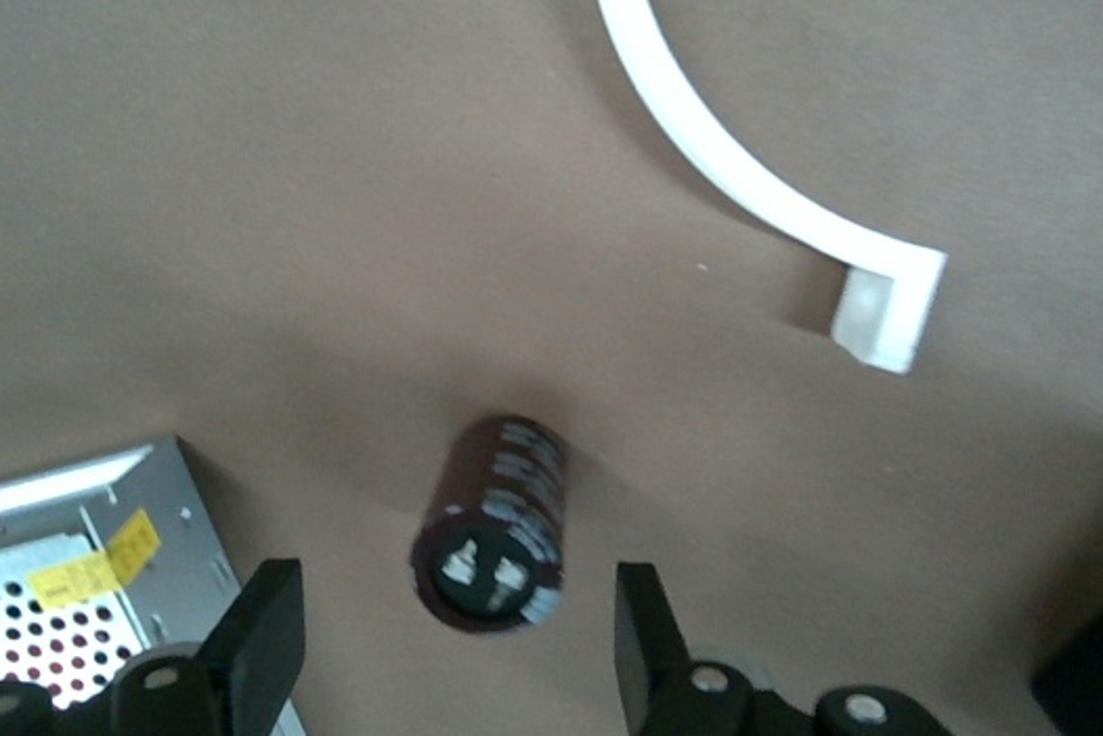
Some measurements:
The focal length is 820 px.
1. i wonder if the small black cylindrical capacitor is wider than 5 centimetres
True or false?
false
